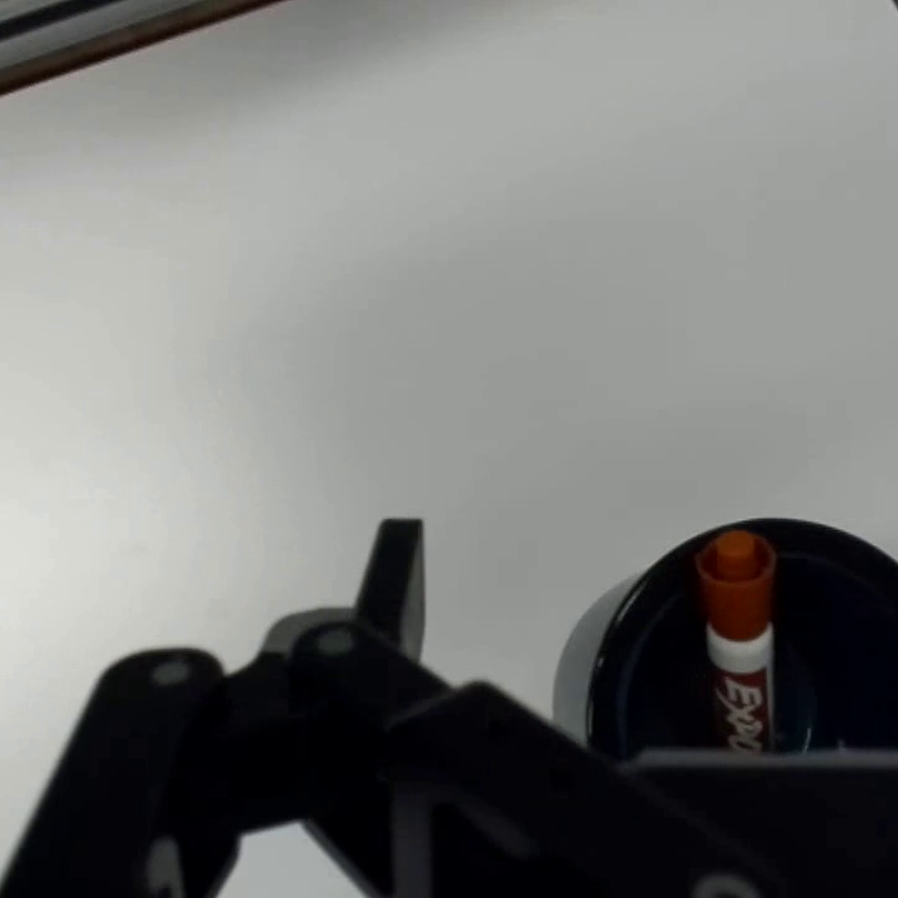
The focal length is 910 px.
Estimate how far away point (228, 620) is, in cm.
31.0
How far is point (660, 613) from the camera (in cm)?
22.6
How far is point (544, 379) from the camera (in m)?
0.337
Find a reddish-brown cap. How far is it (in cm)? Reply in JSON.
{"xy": [733, 563], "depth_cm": 21.9}
